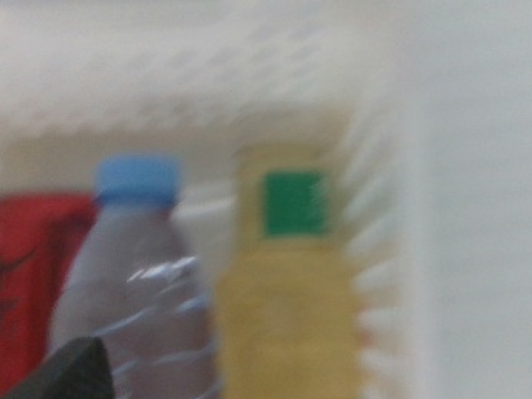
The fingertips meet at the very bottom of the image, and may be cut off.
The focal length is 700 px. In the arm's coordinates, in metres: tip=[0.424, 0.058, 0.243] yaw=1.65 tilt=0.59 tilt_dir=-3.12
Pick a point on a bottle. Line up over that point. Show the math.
Bottle: at (133, 302)
Spot straight below the gripper: (307, 371)
Offset right in the picture ≈ -0.058 m
Offset up in the picture ≈ 0.026 m
Picture right, in the arm's axes = (cos(yaw), sin(yaw)) = (cos(1.65), sin(1.65)) = (-0.079, 0.997)
Picture up, in the arm's axes = (-sin(yaw), cos(yaw)) = (-0.997, -0.079)
Move = offset right * picture right + offset up * picture up = -0.058 * (-0.079, 0.997) + 0.026 * (-0.997, -0.079) = (-0.021, -0.060) m
Target = tip + move = (0.424, 0.058) + (-0.021, -0.060) = (0.403, -0.002) m
Distance to move = sqrt((-0.021)^2 + (-0.060)^2) = 0.064 m
Lined up before moving (within 0.02 m)? 0.064 >= 0.02, so no
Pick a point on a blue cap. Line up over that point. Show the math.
Blue cap: at (138, 178)
Spot straight below the gripper: (307, 371)
Offset right in the picture ≈ -0.059 m
Offset up in the picture ≈ 0.069 m
Picture right, in the arm's axes = (cos(yaw), sin(yaw)) = (cos(1.65), sin(1.65)) = (-0.079, 0.997)
Picture up, in the arm's axes = (-sin(yaw), cos(yaw)) = (-0.997, -0.079)
Move = offset right * picture right + offset up * picture up = -0.059 * (-0.079, 0.997) + 0.069 * (-0.997, -0.079) = (-0.064, -0.064) m
Target = tip + move = (0.424, 0.058) + (-0.064, -0.064) = (0.360, -0.006) m
Distance to move = sqrt((-0.064)^2 + (-0.064)^2) = 0.091 m
Lined up before moving (within 0.02 m)? 0.091 >= 0.02, so no
